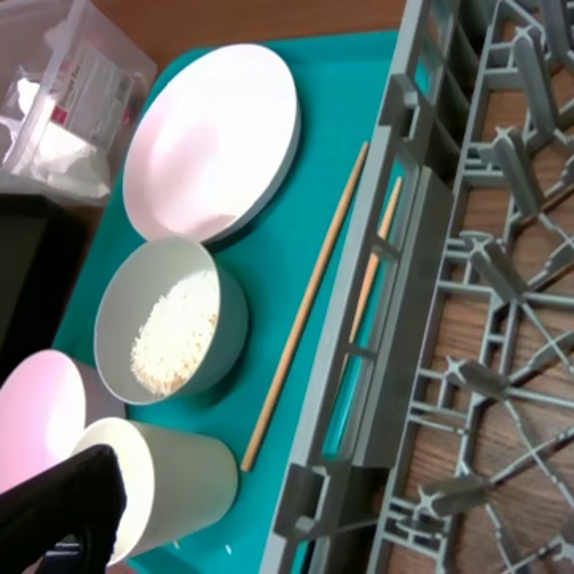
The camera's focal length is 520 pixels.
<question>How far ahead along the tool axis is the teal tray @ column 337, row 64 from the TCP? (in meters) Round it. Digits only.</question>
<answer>0.38</answer>
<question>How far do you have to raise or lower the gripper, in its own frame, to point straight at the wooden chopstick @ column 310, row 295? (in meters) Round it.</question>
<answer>down: 0.08</answer>
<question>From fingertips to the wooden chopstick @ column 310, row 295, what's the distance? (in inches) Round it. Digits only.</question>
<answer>10</answer>
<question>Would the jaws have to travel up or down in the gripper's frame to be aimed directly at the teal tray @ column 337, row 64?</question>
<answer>up</answer>
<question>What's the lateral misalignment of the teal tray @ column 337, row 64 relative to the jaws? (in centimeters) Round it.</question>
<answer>left: 3</answer>
